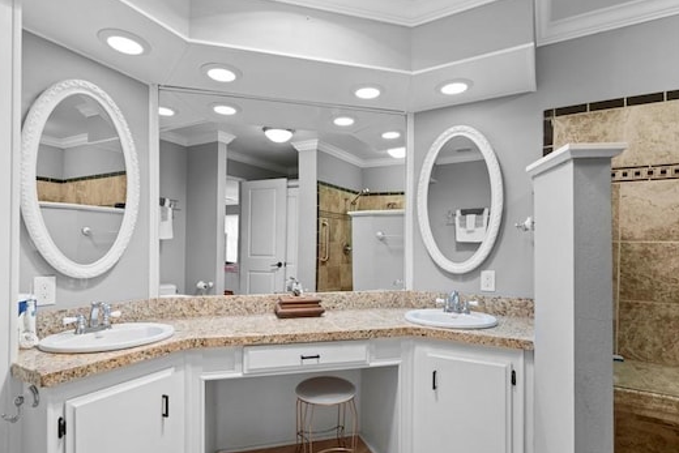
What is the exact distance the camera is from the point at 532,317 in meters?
2.26

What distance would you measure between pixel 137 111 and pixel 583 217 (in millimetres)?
2186

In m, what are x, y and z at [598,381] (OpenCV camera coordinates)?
(0.94, 0.56, 1.40)

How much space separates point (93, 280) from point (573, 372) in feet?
7.06

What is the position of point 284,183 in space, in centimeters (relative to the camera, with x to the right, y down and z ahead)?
(-34, -26, 242)

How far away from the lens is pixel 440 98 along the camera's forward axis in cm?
242

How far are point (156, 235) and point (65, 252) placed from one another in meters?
0.44

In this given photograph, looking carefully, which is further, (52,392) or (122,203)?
(122,203)

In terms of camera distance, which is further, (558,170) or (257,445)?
(257,445)

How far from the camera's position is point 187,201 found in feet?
7.48

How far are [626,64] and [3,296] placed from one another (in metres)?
3.04

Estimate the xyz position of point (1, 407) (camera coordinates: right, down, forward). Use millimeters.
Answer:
(-1191, 642, 1352)

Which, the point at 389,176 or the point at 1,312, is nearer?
the point at 1,312

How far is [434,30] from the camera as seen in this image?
203cm

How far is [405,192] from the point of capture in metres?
2.62

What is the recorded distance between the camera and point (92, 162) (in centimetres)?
195

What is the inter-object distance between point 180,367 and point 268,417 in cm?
95

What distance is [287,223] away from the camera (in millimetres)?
2422

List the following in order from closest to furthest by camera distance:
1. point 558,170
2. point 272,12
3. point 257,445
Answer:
point 558,170
point 272,12
point 257,445

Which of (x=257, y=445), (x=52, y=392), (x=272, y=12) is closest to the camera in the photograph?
(x=52, y=392)

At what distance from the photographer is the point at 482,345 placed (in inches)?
72.5

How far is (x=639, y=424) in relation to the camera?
198 centimetres

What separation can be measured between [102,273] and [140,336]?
1.28 feet
